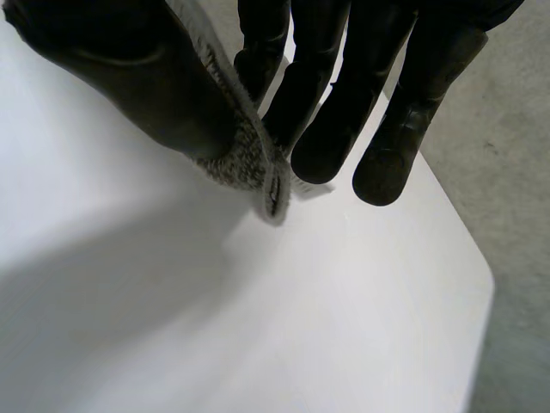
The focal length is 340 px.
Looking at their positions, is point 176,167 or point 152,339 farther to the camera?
point 176,167

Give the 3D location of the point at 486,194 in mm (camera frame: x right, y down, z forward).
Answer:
(402, -18, 629)

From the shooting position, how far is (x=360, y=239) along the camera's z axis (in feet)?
1.29

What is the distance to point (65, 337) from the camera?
18.2 cm

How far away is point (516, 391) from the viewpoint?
0.71 m

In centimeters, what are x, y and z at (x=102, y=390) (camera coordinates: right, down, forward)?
(-9.2, 10.1, 18.2)

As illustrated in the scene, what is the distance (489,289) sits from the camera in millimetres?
619

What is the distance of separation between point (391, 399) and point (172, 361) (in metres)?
0.23

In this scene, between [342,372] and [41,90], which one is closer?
[41,90]

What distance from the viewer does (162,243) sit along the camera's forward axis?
0.24 m

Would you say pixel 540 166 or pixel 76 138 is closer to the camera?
pixel 76 138

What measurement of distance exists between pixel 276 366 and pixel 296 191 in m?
0.17

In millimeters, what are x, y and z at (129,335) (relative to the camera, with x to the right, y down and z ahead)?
(-85, 79, 201)

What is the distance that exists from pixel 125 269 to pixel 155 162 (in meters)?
0.09

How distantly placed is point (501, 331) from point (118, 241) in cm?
78.2

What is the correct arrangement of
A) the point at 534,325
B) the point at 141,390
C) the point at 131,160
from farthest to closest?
the point at 534,325, the point at 131,160, the point at 141,390

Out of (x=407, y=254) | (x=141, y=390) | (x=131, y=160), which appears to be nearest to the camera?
(x=141, y=390)

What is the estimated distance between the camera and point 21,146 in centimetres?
20.8

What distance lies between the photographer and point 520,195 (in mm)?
598

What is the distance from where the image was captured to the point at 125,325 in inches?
7.97

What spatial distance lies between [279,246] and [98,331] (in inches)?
6.31

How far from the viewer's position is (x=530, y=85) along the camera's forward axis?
0.54 m

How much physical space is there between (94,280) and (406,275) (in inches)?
14.36
